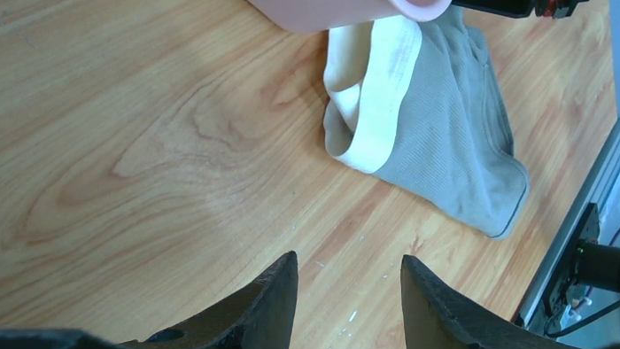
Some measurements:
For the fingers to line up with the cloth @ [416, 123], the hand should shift 43mm right.
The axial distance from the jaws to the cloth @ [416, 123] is 124mm.
